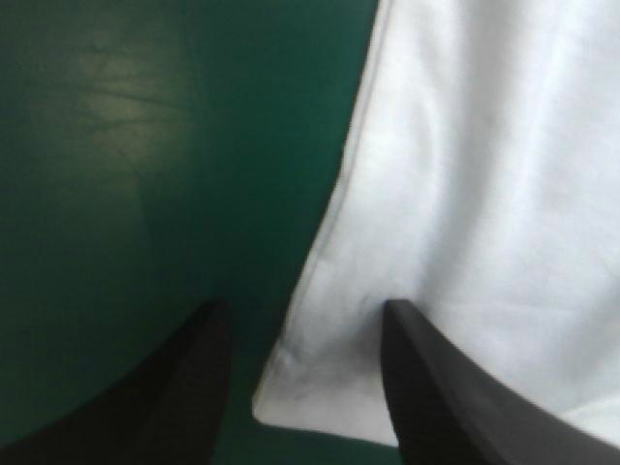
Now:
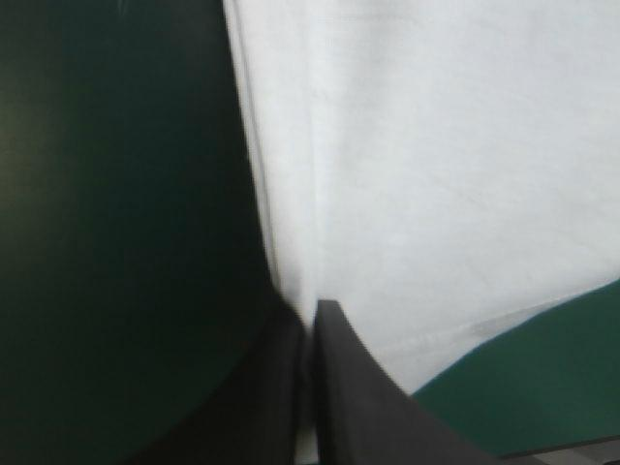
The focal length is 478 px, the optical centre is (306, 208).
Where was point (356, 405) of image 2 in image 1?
on the gripper
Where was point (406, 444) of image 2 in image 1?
on the gripper
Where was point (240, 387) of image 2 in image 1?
on the gripper
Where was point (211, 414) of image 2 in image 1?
on the gripper
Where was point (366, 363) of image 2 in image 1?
on the gripper
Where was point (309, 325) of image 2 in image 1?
on the gripper
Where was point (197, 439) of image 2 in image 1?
on the gripper
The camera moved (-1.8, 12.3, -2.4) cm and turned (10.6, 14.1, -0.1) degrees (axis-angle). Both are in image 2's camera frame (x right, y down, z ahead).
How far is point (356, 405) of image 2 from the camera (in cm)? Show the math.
Match in image 1: it moves with the camera, so can't triangulate
Depth ≈ 7.3 cm
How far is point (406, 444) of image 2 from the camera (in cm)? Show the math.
Match in image 1: it moves with the camera, so can't triangulate
Depth ≈ 6.2 cm
